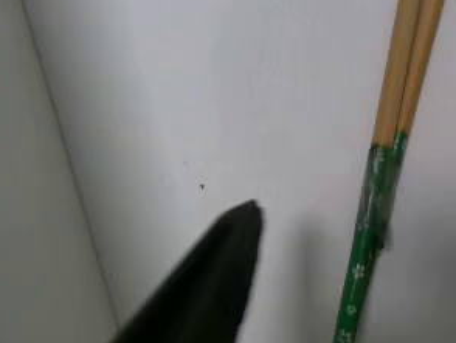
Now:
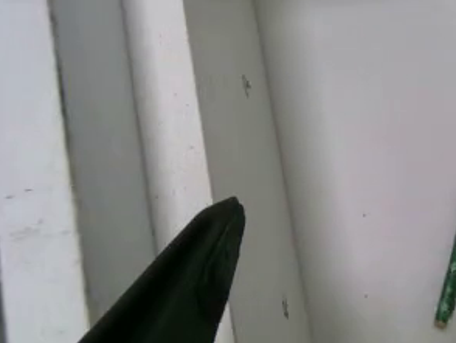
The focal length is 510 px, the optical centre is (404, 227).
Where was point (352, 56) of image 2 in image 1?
out of view
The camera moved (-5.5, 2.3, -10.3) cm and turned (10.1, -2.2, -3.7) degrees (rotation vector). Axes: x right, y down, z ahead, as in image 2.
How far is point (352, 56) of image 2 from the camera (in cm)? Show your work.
Same point in image 1: out of view, so can't triangulate
Estimated depth ≈ 28.9 cm
